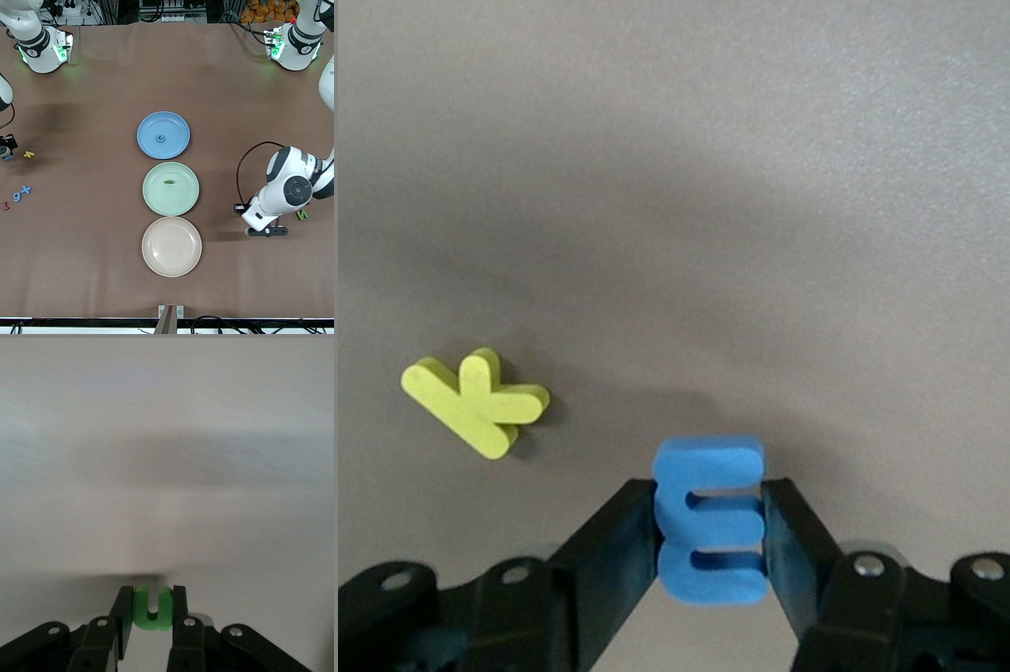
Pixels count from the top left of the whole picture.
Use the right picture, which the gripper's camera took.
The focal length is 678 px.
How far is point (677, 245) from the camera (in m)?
0.176
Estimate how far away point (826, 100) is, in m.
0.171
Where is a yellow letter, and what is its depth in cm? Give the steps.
Position in the image: (476, 398)
Opposite edges: (446, 425), (500, 360)
Span in the image = sqrt((500 - 446)**2 + (425 - 360)**2) = 85 px
Real span ~ 2.1 cm
Distance from the camera = focal length * real span / span in the image = 678 * 2.1 / 85 = 16.8 cm
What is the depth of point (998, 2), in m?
0.168
